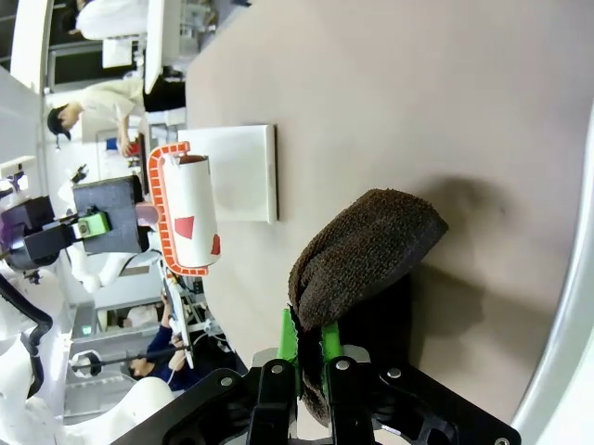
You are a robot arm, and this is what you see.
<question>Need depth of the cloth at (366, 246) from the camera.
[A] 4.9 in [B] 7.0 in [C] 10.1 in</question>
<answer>[A]</answer>
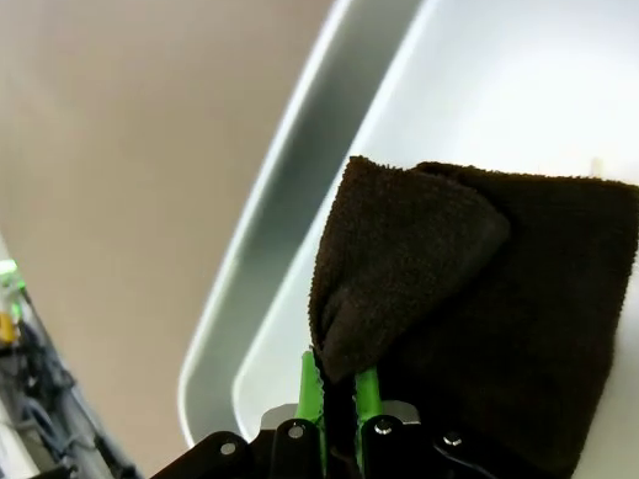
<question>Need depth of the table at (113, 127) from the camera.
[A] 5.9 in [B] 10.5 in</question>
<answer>[B]</answer>
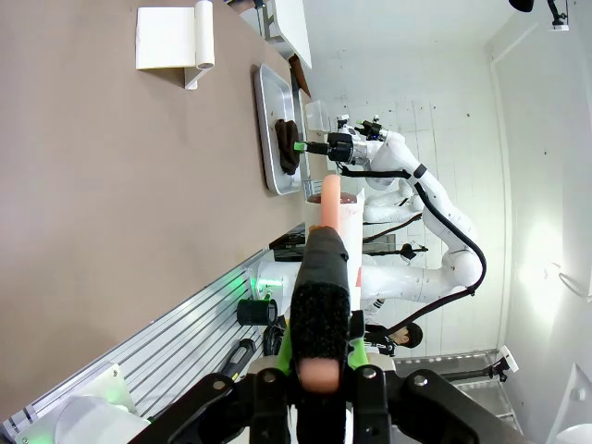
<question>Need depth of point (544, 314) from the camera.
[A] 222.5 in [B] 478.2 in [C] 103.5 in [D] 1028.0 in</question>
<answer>[C]</answer>
